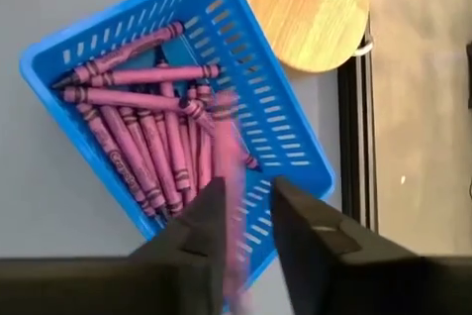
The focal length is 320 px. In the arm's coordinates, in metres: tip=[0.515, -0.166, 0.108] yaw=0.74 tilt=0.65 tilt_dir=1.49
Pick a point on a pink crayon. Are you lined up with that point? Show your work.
Pink crayon: pixel (153, 194)
Where the gripper would land if lowered vertically: (156, 182)
Gap right in the picture ≈ -0.002 m
Gap up in the picture ≈ -0.008 m
Picture right, in the arm's axes = (cos(yaw), sin(yaw)) = (cos(0.74), sin(0.74)) = (0.738, 0.674)
Picture up, in the arm's axes = (-sin(yaw), cos(yaw)) = (-0.674, 0.738)
Move = gap right × picture right + gap up × picture up = -0.002 × (0.738, 0.674) + (-0.008) × (-0.674, 0.738) = (0.004, -0.007) m
Target = tip + move = (0.515, -0.166) + (0.004, -0.007) = (0.519, -0.173) m
Length of the move = √(0.004² + (-0.007)²) = 0.008 m
Lined up (within 0.02 m)? 0.008 < 0.02, so yes
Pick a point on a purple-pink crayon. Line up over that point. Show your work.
Purple-pink crayon: pixel (160, 73)
Where the gripper would land if lowered vertically: (156, 182)
Gap right in the picture ≈ 0.000 m
Gap up in the picture ≈ 0.062 m
Picture right, in the arm's axes = (cos(yaw), sin(yaw)) = (cos(0.74), sin(0.74)) = (0.738, 0.674)
Picture up, in the arm's axes = (-sin(yaw), cos(yaw)) = (-0.674, 0.738)
Move = gap right × picture right + gap up × picture up = 0.000 × (0.738, 0.674) + 0.062 × (-0.674, 0.738) = (-0.042, 0.046) m
Target = tip + move = (0.515, -0.166) + (-0.042, 0.046) = (0.473, -0.120) m
Length of the move = √((-0.042)² + 0.046²) = 0.062 m
Lined up to begin with (within 0.02 m)? 0.062 ≥ 0.02, so no
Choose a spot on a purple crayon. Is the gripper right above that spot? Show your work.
Purple crayon: pixel (97, 66)
Where the gripper would land if lowered vertically: (156, 182)
Gap right in the picture ≈ -0.037 m
Gap up in the picture ≈ 0.059 m
Picture right, in the arm's axes = (cos(yaw), sin(yaw)) = (cos(0.74), sin(0.74)) = (0.738, 0.674)
Picture up, in the arm's axes = (-sin(yaw), cos(yaw)) = (-0.674, 0.738)
Move = gap right × picture right + gap up × picture up = -0.037 × (0.738, 0.674) + 0.059 × (-0.674, 0.738) = (-0.067, 0.019) m
Target = tip + move = (0.515, -0.166) + (-0.067, 0.019) = (0.448, -0.147) m
Length of the move = √((-0.067)² + 0.019²) = 0.070 m
Lined up (within 0.02 m)? 0.070 ≥ 0.02, so no
